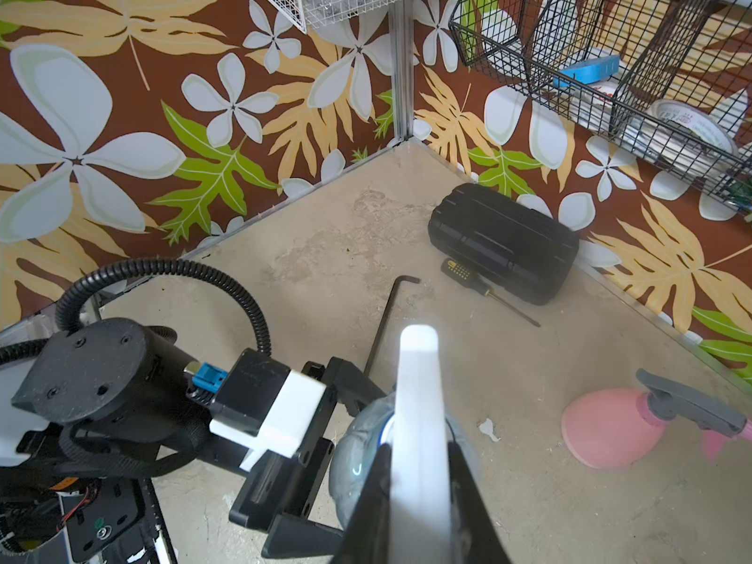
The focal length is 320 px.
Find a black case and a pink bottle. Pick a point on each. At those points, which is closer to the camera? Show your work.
Black case: pixel (506, 241), depth ≈ 53.2 cm
Pink bottle: pixel (616, 421), depth ≈ 34.9 cm
Compare the depths: 34.9 < 53.2
Closer: pink bottle
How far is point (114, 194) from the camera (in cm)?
51.0
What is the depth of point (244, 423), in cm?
14.8
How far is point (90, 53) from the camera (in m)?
0.403
